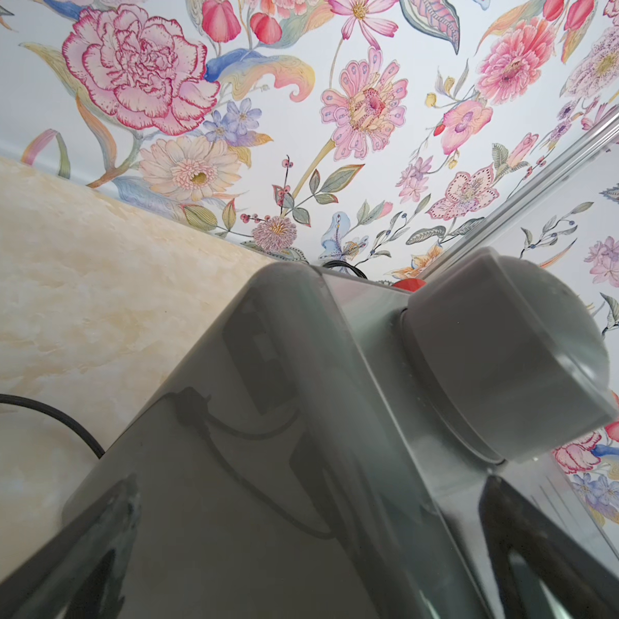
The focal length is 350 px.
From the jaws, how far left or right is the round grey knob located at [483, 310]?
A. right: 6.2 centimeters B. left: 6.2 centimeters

A. right: 6.2 centimeters

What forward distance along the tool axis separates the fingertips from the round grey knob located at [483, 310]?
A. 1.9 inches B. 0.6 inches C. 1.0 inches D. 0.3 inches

A. 1.9 inches

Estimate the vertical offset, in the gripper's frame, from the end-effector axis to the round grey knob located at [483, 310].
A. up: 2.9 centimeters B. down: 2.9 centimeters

A. up: 2.9 centimeters

